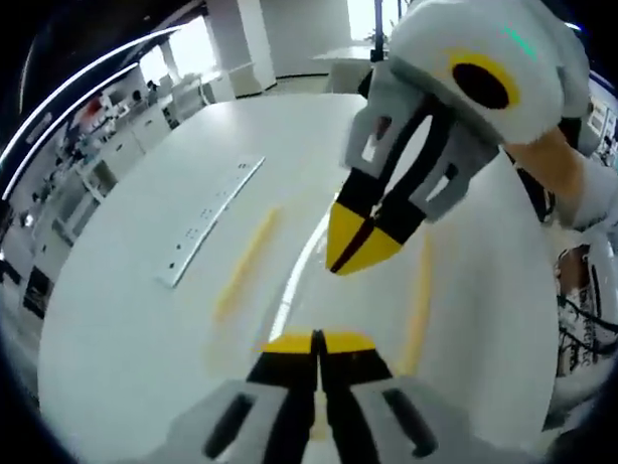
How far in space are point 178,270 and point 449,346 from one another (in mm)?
359

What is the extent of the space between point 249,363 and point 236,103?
93.2cm

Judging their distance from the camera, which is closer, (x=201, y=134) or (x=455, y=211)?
(x=455, y=211)

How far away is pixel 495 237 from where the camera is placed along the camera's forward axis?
0.738 ft

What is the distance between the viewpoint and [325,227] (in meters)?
0.279

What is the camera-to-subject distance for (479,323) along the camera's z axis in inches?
6.51

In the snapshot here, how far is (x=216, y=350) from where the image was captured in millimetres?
194

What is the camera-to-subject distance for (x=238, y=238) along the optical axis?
28.8cm

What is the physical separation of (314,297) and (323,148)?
0.975 feet

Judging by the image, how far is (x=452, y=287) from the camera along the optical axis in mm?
200

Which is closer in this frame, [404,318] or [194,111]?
[404,318]

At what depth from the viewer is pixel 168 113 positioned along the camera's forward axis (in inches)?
72.41

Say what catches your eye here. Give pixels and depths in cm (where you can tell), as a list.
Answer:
- storage box [321, 282]: 23.3 cm
- power strip [205, 223]: 31.6 cm
- white table [120, 322]

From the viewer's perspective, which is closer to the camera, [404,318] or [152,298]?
[404,318]

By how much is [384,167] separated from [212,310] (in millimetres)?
236

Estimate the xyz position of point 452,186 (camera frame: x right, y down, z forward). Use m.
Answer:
(0.079, -0.025, 0.096)

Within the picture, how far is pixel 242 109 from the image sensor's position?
2.189 feet

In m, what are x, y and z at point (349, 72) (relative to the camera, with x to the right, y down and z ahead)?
(0.410, -1.658, 1.729)
